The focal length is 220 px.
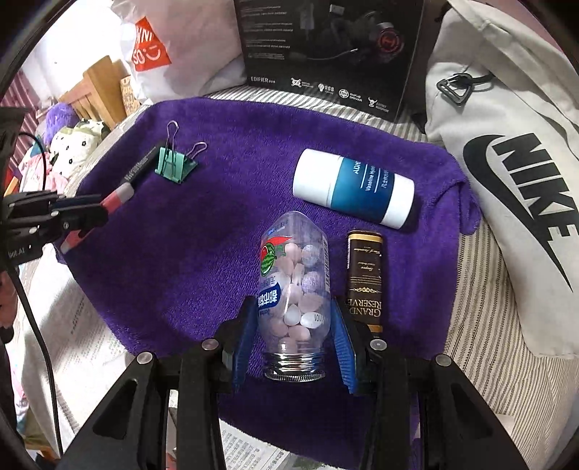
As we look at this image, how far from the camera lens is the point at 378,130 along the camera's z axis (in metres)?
0.148

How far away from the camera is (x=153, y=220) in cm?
16.1

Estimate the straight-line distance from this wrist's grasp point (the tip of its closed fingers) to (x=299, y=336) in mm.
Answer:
38

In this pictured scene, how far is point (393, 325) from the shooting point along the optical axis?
0.118 metres

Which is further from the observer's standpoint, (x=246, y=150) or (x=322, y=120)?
(x=246, y=150)

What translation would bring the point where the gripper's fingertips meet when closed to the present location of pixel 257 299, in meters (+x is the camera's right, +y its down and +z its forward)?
(-0.021, -0.008, -0.016)

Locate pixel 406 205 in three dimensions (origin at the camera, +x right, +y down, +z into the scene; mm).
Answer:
(68, -25, 121)

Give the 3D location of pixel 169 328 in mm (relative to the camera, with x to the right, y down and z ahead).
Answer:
(-83, 55, 124)

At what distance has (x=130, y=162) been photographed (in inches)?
7.60

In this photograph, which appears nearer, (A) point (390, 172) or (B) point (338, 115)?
(A) point (390, 172)

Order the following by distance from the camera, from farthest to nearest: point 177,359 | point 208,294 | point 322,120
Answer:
1. point 322,120
2. point 208,294
3. point 177,359

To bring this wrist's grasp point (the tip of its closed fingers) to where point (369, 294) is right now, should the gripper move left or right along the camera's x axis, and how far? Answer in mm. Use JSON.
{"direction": "right", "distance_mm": 41}

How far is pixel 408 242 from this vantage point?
0.141m

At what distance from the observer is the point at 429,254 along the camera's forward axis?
0.119 meters

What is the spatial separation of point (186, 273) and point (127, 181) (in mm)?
131

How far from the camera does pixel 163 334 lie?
0.399 feet

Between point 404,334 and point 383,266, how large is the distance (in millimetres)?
46

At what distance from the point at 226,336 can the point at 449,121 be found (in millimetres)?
241

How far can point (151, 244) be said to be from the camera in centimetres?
15.1

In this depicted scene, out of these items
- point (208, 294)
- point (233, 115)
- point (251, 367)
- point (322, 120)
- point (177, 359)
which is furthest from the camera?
point (233, 115)

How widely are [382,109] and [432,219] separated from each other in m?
0.160

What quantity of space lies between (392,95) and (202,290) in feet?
0.851

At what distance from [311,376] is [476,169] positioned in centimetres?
19.5

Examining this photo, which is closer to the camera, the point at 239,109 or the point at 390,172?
the point at 390,172

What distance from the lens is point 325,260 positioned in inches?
4.28

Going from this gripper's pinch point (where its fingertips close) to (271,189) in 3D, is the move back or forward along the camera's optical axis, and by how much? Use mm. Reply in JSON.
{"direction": "forward", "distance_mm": 36}

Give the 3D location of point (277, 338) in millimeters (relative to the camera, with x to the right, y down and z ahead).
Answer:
(-8, 41, 93)
